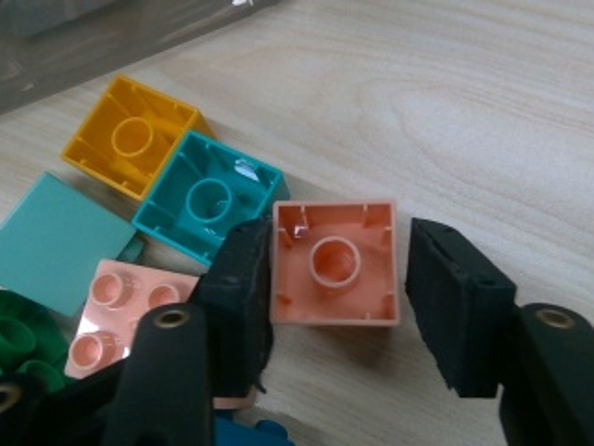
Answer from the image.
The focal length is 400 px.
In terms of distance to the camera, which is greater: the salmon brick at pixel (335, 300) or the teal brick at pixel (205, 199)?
The teal brick.

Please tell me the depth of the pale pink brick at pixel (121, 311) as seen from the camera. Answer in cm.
Around 10.7 centimeters.

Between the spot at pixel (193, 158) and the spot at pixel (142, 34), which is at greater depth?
The spot at pixel (142, 34).

